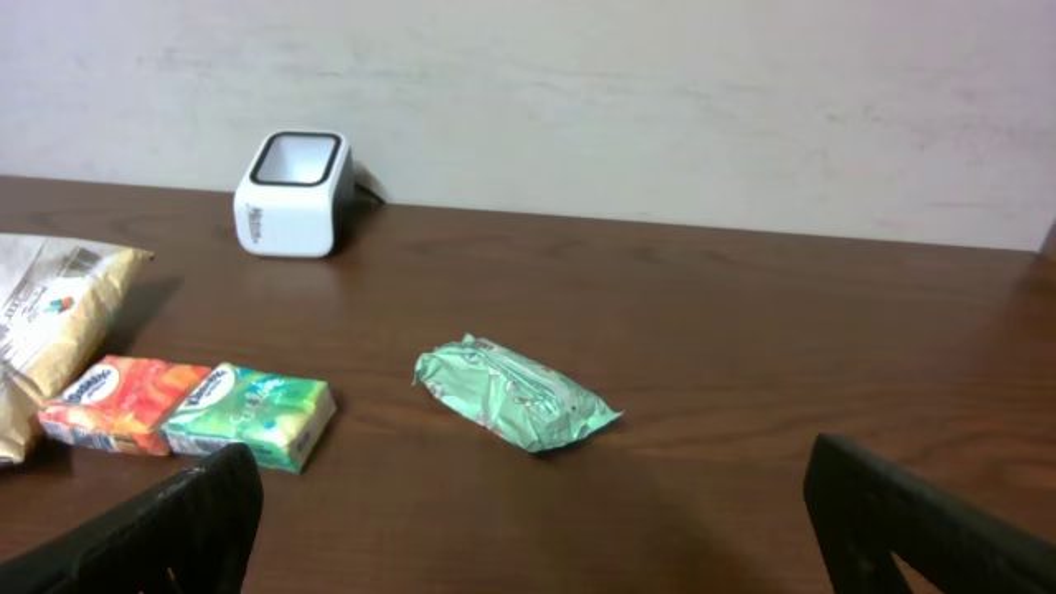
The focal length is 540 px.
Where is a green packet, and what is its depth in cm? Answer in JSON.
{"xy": [507, 393], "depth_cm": 30.7}
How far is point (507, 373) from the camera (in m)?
0.313
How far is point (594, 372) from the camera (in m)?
0.374
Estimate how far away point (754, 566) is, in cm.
25.4
